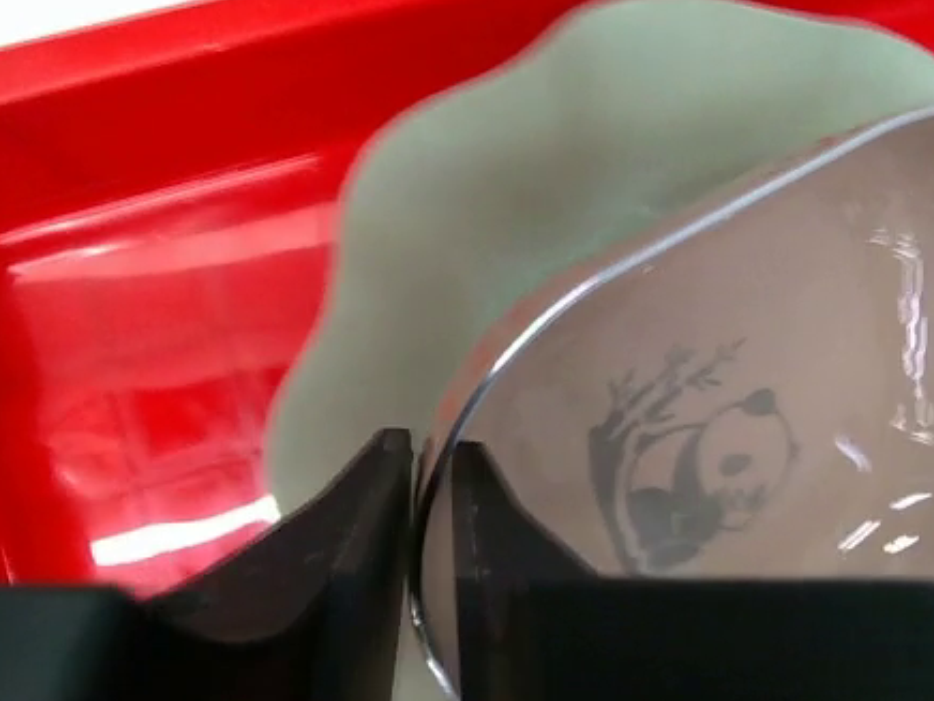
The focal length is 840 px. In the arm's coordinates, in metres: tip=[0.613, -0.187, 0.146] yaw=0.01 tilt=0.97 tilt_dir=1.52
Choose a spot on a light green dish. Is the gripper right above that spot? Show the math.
Light green dish: pixel (654, 95)
Going straight down, the gripper lands at: (407, 444)
Gap right in the image: about 0.060 m
Gap up in the image: about 0.090 m
Image right, in the arm's axes = (cos(yaw), sin(yaw)) = (cos(0.01), sin(0.01)) = (1.000, 0.010)
Image up, in the arm's axes = (-sin(yaw), cos(yaw)) = (-0.010, 1.000)
Move = gap right * image right + gap up * image up = 0.060 * (1.000, 0.010) + 0.090 * (-0.010, 1.000) = (0.059, 0.091) m
Goal = tip + move = (0.613, -0.187) + (0.059, 0.091) = (0.672, -0.096) m
Distance to move = sqrt(0.059^2 + 0.091^2) = 0.108 m
Lined up (within 0.02 m)? 0.108 >= 0.02, so no
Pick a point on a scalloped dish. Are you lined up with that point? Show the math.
Scalloped dish: pixel (620, 131)
Going straight down, the gripper lands at: (407, 444)
Gap right in the image: about 0.052 m
Gap up in the image: about 0.082 m
Image right, in the arm's axes = (cos(yaw), sin(yaw)) = (cos(0.01), sin(0.01)) = (1.000, 0.010)
Image up, in the arm's axes = (-sin(yaw), cos(yaw)) = (-0.010, 1.000)
Move = gap right * image right + gap up * image up = 0.052 * (1.000, 0.010) + 0.082 * (-0.010, 1.000) = (0.051, 0.083) m
Goal = tip + move = (0.613, -0.187) + (0.051, 0.083) = (0.664, -0.104) m
Distance to move = sqrt(0.051^2 + 0.083^2) = 0.097 m
Lined up (within 0.02 m)? 0.097 >= 0.02, so no
